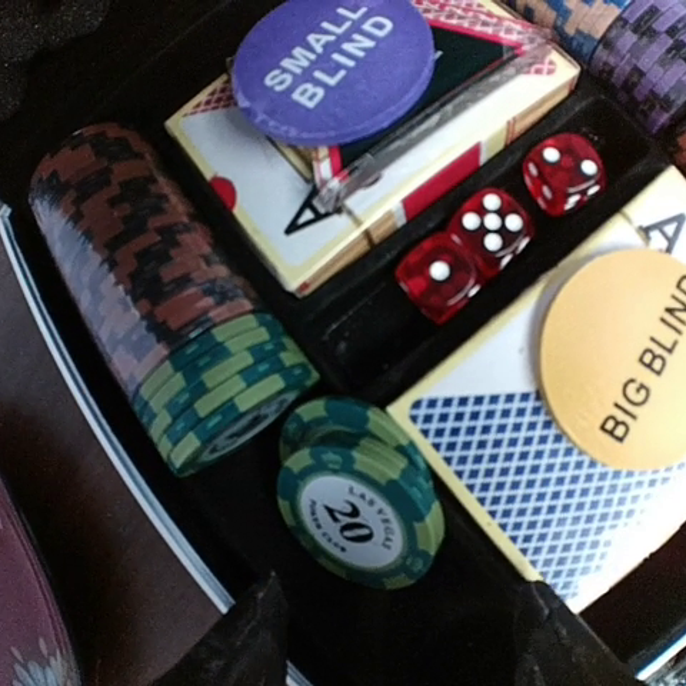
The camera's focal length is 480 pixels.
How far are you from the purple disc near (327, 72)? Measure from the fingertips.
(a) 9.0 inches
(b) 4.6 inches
(b)
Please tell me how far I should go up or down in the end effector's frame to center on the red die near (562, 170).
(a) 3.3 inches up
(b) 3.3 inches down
(a)
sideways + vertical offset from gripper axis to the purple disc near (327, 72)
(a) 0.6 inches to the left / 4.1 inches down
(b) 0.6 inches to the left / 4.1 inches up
(b)
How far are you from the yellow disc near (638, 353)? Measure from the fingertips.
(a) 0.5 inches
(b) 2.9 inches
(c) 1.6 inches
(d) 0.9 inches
(b)
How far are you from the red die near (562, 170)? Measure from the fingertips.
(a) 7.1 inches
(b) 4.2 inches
(b)
